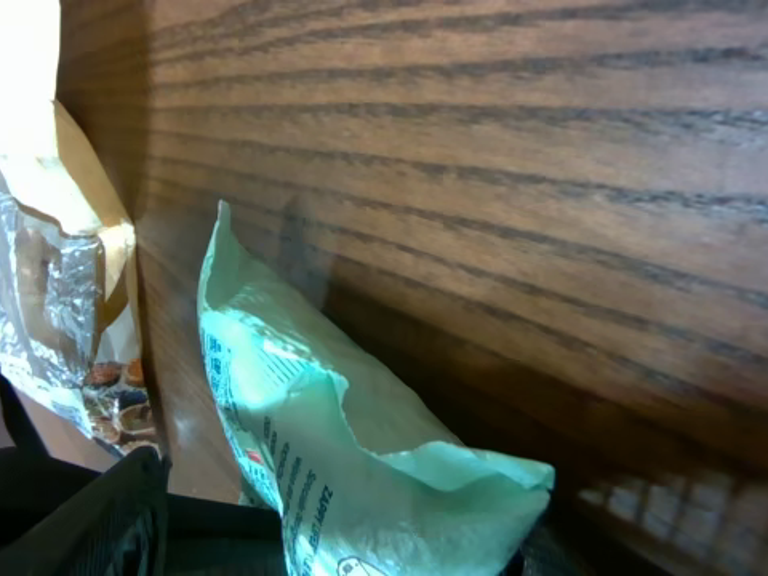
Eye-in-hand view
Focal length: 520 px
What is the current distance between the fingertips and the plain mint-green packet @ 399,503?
The gap is 27 mm.

